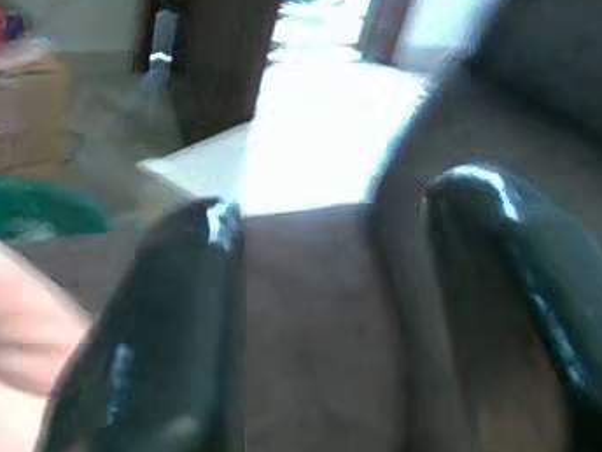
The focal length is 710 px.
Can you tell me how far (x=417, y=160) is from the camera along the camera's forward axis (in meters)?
0.711

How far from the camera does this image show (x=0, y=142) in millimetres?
1154

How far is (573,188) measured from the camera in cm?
59.4

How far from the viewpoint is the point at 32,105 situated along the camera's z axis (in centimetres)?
115.6

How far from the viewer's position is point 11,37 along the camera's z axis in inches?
45.96
